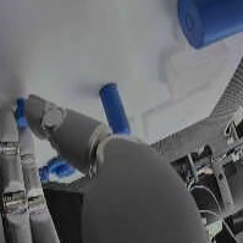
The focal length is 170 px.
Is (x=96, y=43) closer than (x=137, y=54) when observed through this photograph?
Yes

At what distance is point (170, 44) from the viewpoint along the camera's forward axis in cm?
14.9

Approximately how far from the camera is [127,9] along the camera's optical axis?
0.107 metres

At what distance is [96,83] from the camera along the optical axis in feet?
0.495

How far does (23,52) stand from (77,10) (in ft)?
0.135

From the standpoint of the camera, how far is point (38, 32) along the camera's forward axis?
9.0cm

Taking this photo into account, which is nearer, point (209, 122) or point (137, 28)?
point (137, 28)

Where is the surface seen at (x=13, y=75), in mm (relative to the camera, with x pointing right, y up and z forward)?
(-75, 31, 101)

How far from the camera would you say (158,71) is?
0.571ft

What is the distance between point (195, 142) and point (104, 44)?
547mm

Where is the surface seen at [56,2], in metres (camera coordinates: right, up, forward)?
(-0.032, 0.057, 0.083)

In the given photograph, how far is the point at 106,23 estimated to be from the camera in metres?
0.109

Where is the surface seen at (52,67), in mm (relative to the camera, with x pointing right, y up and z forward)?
(-49, 34, 116)

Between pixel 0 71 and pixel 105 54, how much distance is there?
0.262 feet

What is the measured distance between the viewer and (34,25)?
0.085m

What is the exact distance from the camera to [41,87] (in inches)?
4.86

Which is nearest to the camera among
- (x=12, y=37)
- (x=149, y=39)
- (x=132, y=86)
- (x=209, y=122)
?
(x=12, y=37)

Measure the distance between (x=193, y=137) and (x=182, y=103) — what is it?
0.287 m

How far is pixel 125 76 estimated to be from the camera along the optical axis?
0.160 meters

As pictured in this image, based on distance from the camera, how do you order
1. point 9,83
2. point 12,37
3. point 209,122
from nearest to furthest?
point 12,37 → point 9,83 → point 209,122

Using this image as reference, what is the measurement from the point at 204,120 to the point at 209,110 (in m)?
0.058

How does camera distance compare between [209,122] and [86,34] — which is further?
[209,122]
